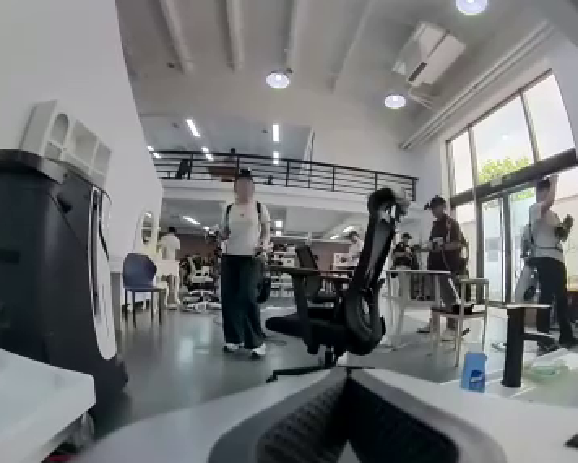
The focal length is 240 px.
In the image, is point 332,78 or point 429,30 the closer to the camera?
point 429,30

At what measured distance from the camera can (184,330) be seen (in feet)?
8.62

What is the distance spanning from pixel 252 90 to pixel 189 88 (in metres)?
1.70

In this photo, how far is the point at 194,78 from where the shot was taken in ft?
20.34

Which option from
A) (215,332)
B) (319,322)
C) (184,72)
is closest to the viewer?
(319,322)

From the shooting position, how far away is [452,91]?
182.40 inches

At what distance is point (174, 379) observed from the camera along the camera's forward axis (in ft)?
4.58

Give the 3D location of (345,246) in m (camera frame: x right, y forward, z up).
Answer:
(1.557, 6.731, -0.404)

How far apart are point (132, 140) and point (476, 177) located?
668.9 cm

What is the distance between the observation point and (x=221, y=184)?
239.17 inches

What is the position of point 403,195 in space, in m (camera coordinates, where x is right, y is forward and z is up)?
(0.581, 1.165, 0.195)

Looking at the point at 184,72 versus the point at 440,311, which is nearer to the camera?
the point at 440,311

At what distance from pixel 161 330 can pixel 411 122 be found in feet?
25.90

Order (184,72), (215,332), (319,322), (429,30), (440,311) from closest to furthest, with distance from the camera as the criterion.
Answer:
(319,322)
(440,311)
(215,332)
(429,30)
(184,72)

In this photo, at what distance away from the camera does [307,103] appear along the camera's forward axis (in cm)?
644.8

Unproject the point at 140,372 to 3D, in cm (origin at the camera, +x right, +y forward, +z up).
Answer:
(-102.8, 142.1, -89.5)

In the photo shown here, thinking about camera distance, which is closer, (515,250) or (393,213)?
(393,213)

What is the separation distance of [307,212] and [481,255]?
449.4 cm

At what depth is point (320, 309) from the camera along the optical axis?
1.32 meters

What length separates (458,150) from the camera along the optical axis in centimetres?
536.3

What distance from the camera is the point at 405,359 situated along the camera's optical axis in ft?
5.47

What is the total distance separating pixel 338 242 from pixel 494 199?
415.1cm

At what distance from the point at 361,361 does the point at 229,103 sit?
6.78 m
